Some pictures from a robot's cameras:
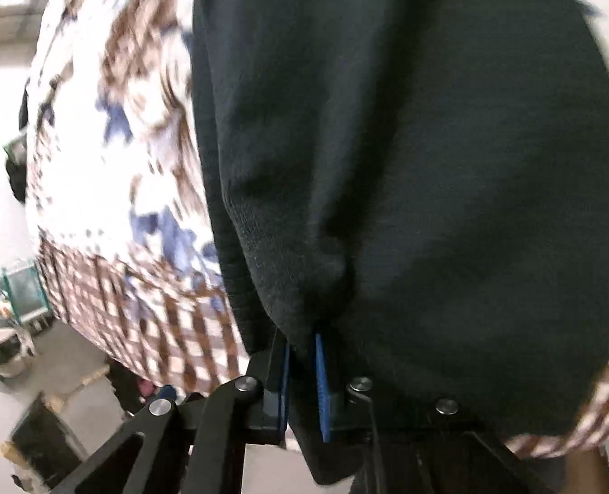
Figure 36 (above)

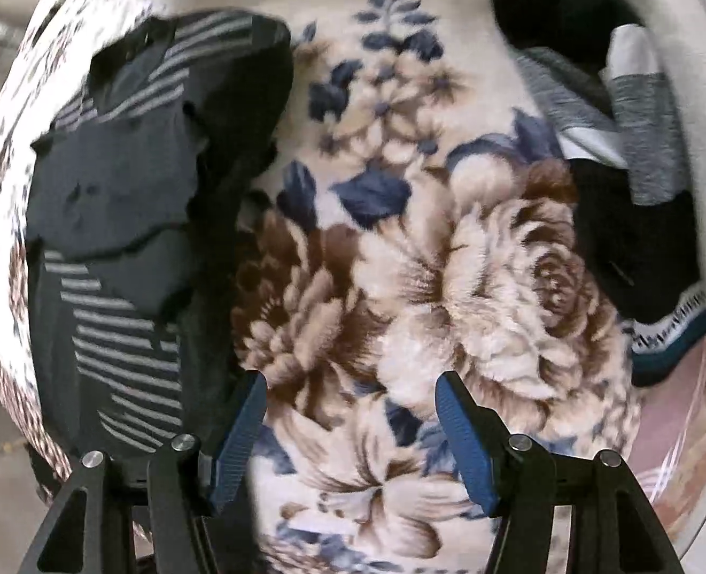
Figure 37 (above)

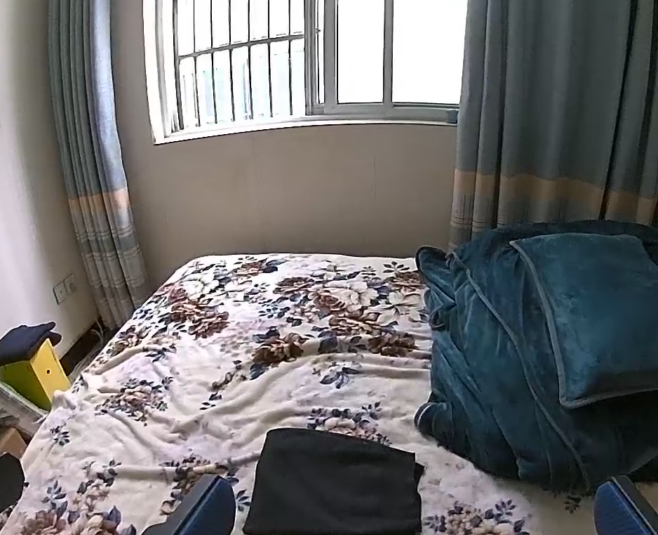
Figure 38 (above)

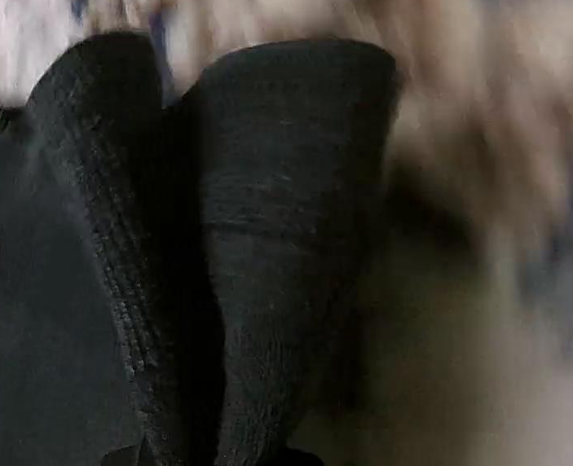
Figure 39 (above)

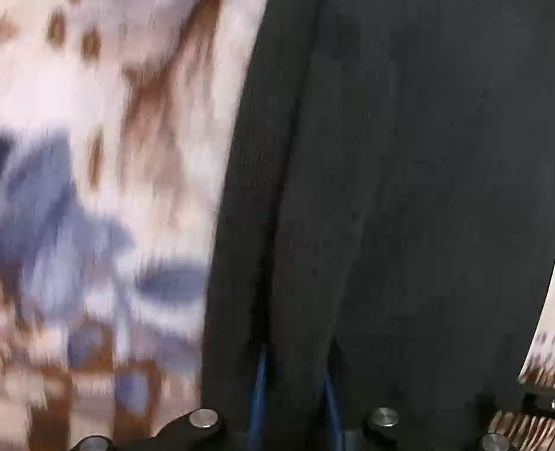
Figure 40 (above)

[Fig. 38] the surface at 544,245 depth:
1053 mm
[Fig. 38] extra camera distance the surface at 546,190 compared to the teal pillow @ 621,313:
712 mm
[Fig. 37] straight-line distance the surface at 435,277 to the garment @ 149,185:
266 mm
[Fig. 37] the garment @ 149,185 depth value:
253 mm
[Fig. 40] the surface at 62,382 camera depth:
94 mm
